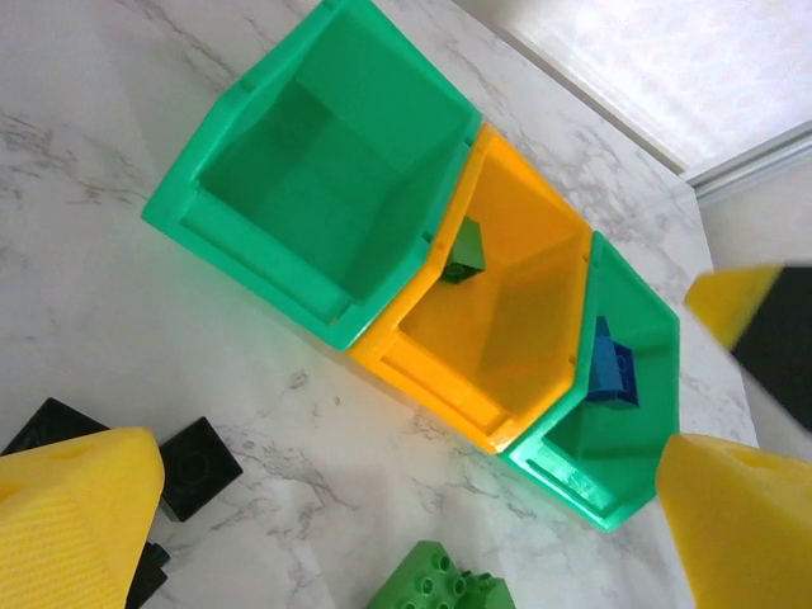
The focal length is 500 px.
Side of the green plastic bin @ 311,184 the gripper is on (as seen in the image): right
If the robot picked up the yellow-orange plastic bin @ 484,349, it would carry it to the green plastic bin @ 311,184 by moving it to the left in the frame.
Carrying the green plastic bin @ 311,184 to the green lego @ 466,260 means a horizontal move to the right in the frame.
